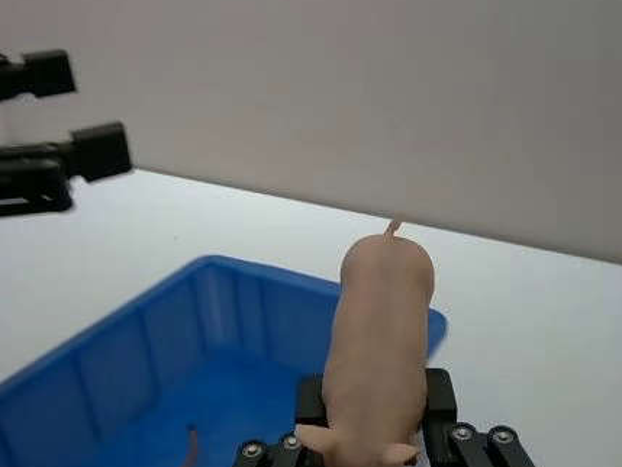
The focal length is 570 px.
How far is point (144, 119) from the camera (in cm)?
70.3
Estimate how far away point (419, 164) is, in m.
0.574
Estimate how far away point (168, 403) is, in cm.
35.5
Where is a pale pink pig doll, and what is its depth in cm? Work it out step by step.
Pixel: (374, 390)
Edge pixels: (330, 355), (425, 382)
Size in the image = sqrt((425 - 330)**2 + (382 - 355)**2) = 99 px
Physical size ~ 2.7 cm
Depth = focal length * physical size / size in the image = 570 * 2.7 / 99 = 15.5 cm
